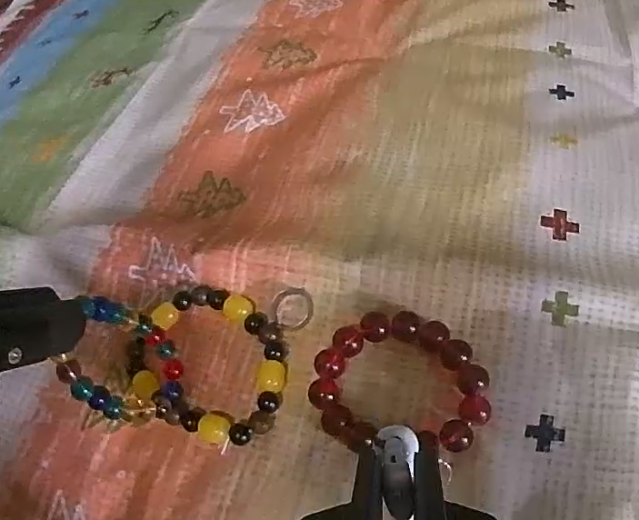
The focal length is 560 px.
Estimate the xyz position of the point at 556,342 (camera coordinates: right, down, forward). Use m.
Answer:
(0.100, 0.034, 0.221)

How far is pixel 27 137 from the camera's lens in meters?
0.383

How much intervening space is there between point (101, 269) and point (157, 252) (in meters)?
0.035

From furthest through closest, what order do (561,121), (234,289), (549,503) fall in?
(561,121) → (234,289) → (549,503)

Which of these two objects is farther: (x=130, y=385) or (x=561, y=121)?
(x=561, y=121)

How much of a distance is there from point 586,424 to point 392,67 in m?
0.259

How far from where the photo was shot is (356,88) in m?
0.349

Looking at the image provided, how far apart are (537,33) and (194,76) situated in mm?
248

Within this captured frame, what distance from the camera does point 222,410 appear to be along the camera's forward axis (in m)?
0.235

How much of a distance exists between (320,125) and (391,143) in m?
0.047

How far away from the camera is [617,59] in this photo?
0.342 metres

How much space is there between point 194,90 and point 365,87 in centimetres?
11.9

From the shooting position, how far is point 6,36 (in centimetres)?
53.0

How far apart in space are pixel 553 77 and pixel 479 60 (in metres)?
0.051

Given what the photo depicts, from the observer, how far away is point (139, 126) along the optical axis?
361 mm

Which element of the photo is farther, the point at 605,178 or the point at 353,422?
the point at 605,178

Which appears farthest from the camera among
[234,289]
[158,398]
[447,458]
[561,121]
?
[561,121]

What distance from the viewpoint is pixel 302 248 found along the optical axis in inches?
10.56

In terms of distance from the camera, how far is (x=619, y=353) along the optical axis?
0.209m

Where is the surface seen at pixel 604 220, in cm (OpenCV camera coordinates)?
(14.3, -2.4, 25.9)

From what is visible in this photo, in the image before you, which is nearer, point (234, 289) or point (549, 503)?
point (549, 503)

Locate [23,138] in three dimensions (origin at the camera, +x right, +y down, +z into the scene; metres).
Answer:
(-0.230, -0.099, 0.384)

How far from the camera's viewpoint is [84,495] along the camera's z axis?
217 mm
